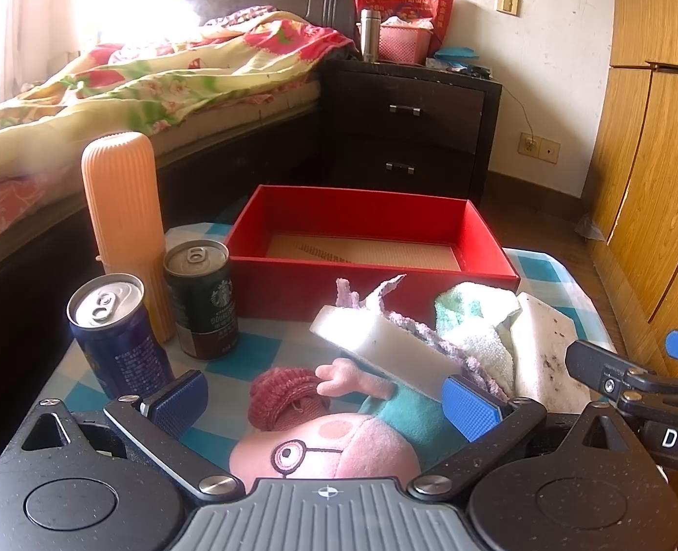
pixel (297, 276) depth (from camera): 12.6 in
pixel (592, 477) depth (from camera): 2.0 in
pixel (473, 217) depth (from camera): 17.2 in
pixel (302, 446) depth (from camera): 6.7 in
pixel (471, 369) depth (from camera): 6.4 in
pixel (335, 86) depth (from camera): 41.0 in
